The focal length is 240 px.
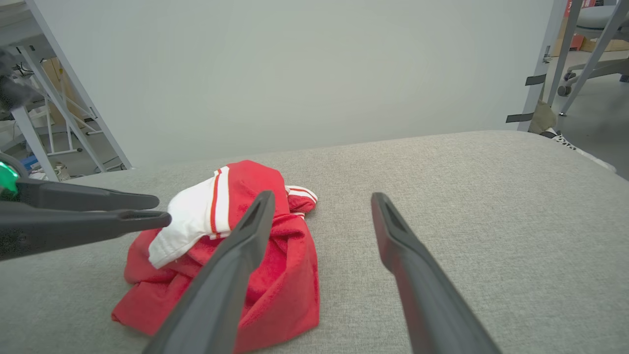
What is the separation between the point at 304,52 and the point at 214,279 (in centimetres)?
57.6

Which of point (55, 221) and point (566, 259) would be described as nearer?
point (55, 221)

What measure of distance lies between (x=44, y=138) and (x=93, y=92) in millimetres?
2387

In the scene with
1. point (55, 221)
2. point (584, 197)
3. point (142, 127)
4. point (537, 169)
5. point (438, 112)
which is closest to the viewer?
point (55, 221)

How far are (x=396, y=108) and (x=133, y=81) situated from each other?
68.9cm

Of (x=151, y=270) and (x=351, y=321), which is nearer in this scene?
(x=351, y=321)

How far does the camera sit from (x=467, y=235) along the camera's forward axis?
22.2 cm

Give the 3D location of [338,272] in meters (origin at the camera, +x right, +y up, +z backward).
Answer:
(0.022, -0.084, -0.209)

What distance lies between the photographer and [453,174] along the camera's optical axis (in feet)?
0.999

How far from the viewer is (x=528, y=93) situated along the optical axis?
55.6cm

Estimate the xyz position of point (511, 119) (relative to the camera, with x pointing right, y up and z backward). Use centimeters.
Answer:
(50.2, 14.4, -59.6)

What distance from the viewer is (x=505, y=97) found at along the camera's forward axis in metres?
0.567

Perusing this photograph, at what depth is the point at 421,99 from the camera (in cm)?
58.8

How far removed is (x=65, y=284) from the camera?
0.789 ft

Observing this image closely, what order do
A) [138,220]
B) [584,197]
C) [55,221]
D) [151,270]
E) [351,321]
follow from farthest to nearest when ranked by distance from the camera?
[584,197], [151,270], [351,321], [138,220], [55,221]

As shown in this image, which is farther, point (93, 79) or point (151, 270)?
point (93, 79)

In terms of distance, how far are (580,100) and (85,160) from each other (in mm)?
3254

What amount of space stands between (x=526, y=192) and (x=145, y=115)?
0.850 meters

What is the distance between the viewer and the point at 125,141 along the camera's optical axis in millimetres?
737

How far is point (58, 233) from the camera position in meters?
0.118

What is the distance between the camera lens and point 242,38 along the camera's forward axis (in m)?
0.542

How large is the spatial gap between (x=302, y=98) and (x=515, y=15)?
0.484 meters

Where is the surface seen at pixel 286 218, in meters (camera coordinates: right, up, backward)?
(-0.022, -0.034, -0.189)
